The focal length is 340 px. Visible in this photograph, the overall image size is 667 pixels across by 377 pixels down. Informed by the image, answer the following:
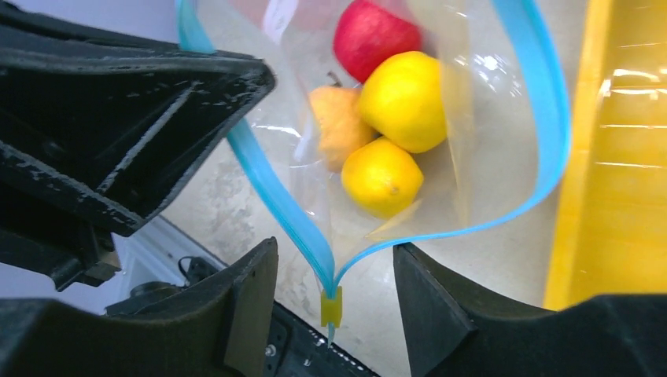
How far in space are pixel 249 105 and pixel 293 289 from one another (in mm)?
299

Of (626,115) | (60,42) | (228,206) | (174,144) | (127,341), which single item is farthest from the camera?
(228,206)

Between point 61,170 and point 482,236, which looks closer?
point 61,170

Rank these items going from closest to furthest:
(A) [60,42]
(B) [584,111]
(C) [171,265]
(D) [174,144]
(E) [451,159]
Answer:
(A) [60,42]
(D) [174,144]
(B) [584,111]
(E) [451,159]
(C) [171,265]

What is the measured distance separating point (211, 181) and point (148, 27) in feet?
0.832

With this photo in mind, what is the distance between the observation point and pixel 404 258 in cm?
12.7

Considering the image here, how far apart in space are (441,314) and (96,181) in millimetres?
114

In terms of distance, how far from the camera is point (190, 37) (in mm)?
130

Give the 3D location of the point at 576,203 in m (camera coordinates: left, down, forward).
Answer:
(-0.143, 0.006, 0.204)

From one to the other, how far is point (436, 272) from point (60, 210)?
12.5cm

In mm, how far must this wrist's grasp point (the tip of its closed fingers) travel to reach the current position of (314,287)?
251

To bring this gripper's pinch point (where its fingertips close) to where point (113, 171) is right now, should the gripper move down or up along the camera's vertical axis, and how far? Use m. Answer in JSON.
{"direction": "up", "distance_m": 0.034}

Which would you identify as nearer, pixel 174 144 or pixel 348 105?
pixel 174 144

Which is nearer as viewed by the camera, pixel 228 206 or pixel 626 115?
pixel 626 115

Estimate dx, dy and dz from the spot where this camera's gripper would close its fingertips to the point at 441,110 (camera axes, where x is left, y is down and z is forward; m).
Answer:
(-0.075, -0.086, 0.098)

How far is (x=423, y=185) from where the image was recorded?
31.6 cm

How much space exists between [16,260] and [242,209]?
1.177 ft

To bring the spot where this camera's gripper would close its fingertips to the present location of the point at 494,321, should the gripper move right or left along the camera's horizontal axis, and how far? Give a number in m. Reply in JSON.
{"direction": "right", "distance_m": 0.028}

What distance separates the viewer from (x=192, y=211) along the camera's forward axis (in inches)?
20.32

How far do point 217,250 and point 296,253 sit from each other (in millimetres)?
145

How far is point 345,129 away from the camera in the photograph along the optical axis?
290 millimetres

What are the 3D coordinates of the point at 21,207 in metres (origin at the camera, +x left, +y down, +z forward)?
(0.098, 0.005, 0.104)

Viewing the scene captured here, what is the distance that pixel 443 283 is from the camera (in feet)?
0.307

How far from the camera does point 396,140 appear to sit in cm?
26.0

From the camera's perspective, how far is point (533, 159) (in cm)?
27.3

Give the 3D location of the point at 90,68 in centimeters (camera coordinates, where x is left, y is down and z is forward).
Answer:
(7.4, -3.7, 10.0)

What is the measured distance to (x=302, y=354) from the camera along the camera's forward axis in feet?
1.251
